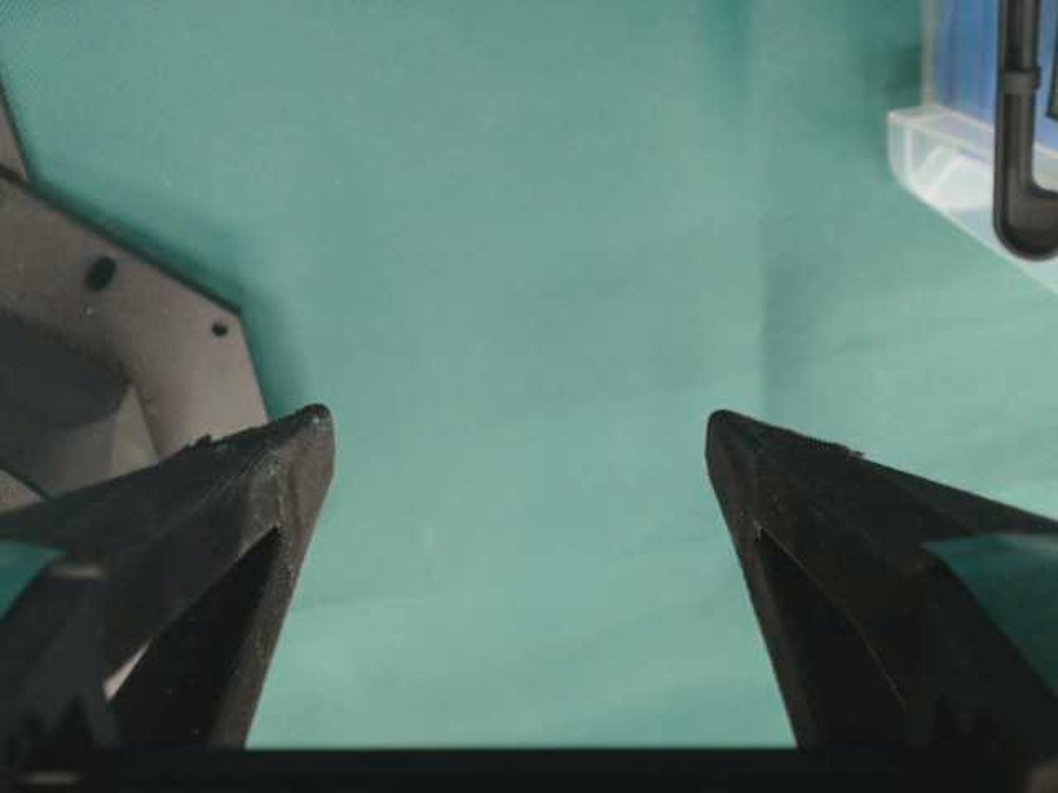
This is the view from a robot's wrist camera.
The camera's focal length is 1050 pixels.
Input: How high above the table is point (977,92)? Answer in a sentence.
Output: Its height is 32 mm.
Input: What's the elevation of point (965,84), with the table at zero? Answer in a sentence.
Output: Its height is 23 mm.
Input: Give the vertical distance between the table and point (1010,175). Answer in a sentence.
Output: It's 98 mm up.
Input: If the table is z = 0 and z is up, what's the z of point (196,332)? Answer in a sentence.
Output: It's 18 mm up.
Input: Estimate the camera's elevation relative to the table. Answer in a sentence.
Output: The camera is at 345 mm.
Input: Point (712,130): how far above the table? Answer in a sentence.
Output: Its height is 0 mm.
